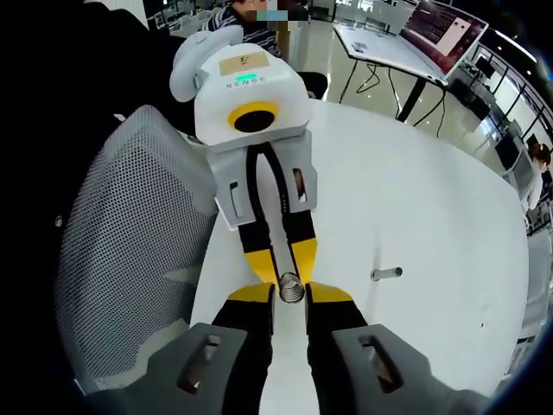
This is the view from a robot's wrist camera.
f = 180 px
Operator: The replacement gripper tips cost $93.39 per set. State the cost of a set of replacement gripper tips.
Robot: $93.39 per set
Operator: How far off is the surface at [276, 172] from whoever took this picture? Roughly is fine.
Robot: 144 millimeters
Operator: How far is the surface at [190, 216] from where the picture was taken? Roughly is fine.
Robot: 234 millimeters
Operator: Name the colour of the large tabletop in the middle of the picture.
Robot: White
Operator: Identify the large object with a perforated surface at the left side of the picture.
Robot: It is a grey mesh chair.
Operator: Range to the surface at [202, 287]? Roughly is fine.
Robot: 210 millimeters
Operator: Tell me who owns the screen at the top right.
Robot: Can't tell from the photo.
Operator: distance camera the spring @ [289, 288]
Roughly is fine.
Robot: 113 millimeters
